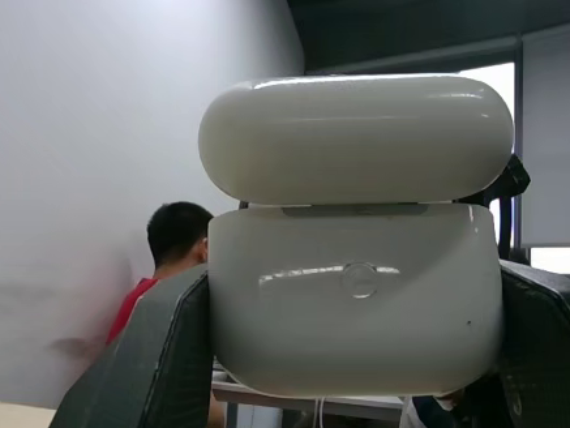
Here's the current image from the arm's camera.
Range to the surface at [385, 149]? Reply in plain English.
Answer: Close to 8 cm.
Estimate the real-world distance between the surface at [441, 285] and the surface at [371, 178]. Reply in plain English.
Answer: The distance is about 2 cm.
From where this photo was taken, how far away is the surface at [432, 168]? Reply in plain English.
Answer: Somewhere near 8 cm.
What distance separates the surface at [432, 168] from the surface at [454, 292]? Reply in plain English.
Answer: It's about 2 cm.
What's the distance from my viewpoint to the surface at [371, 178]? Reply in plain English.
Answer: The camera is 9 cm from the surface at [371, 178].
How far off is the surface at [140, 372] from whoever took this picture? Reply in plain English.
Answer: About 6 cm from the camera.
